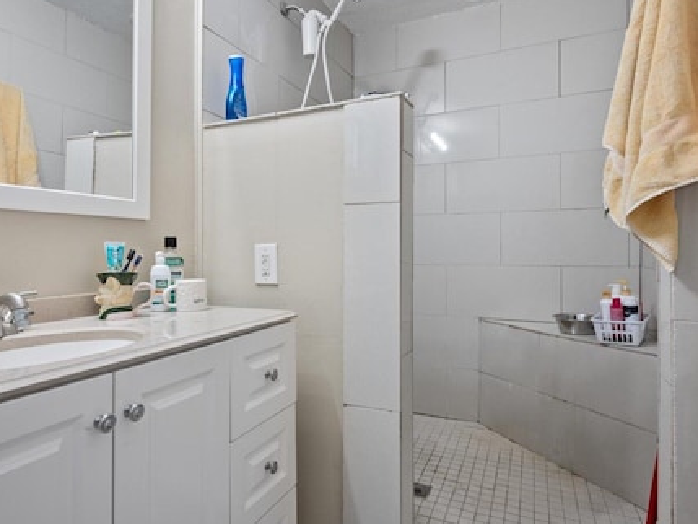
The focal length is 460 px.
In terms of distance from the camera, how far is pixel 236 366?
3.29 ft

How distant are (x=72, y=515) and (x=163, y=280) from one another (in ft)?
2.14

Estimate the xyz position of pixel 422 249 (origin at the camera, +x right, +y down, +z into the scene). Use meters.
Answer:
(0.42, -0.08, 2.70)

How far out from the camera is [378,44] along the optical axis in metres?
2.73

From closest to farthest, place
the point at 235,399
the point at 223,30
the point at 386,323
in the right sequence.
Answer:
the point at 235,399
the point at 386,323
the point at 223,30

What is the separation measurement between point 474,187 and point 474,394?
44.7 inches

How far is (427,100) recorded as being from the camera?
8.70 ft

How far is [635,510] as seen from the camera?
1.79 m

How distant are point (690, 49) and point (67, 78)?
1415mm

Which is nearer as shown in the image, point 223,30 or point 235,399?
point 235,399

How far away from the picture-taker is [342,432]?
136cm

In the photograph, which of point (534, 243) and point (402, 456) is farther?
point (534, 243)

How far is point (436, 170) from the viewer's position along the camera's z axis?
265 cm

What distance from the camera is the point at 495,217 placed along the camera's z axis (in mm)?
2525

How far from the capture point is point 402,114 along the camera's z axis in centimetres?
126

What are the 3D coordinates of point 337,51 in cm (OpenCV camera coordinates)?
(-7, -121, 255)

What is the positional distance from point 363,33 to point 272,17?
40.7 inches

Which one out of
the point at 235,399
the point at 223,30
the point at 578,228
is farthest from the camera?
the point at 578,228

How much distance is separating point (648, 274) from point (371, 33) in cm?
200

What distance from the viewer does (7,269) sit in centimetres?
95

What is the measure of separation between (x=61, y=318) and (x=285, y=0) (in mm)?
1638

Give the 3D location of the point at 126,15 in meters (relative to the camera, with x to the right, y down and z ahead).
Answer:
(-0.63, -0.70, 1.23)

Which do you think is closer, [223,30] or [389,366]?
[389,366]
